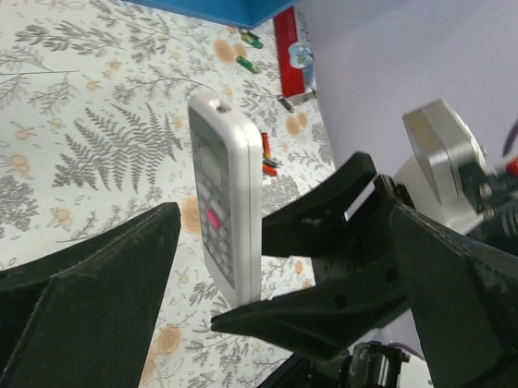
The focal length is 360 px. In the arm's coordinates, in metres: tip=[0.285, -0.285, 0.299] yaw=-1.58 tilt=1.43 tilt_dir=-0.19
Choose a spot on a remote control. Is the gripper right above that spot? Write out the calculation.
Remote control: at (227, 147)
Going straight down, the gripper lands at: (22, 279)
Error right in the image ≈ -0.022 m (measured in the arm's xy plane; from this camera angle, the point appears right of the landing spot)
Error up in the image ≈ 0.026 m
Image right, in the arm's axes = (cos(yaw), sin(yaw)) = (cos(-1.58), sin(-1.58)) = (-0.009, -1.000)
Image up, in the arm's axes = (-sin(yaw), cos(yaw)) = (1.000, -0.009)
Move = error right * image right + error up * image up = -0.022 * (-0.009, -1.000) + 0.026 * (1.000, -0.009) = (0.026, 0.022) m
New position = tip + move = (0.285, -0.285) + (0.026, 0.022) = (0.311, -0.263) m
Length of the move = sqrt(0.026^2 + 0.022^2) = 0.034 m
Lined up (within 0.02 m)? 0.034 >= 0.02, so no
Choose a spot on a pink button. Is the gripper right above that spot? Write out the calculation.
Pink button: at (213, 216)
Going straight down, the gripper lands at: (22, 279)
Error right in the image ≈ 0.013 m
Error up in the image ≈ 0.014 m
Image right, in the arm's axes = (cos(yaw), sin(yaw)) = (cos(-1.58), sin(-1.58)) = (-0.009, -1.000)
Image up, in the arm's axes = (-sin(yaw), cos(yaw)) = (1.000, -0.009)
Move = error right * image right + error up * image up = 0.013 * (-0.009, -1.000) + 0.014 * (1.000, -0.009) = (0.014, -0.013) m
New position = tip + move = (0.285, -0.285) + (0.014, -0.013) = (0.299, -0.298) m
Length of the move = sqrt(0.014^2 + (-0.013)^2) = 0.019 m
Lined up (within 0.02 m)? 0.019 < 0.02, so yes
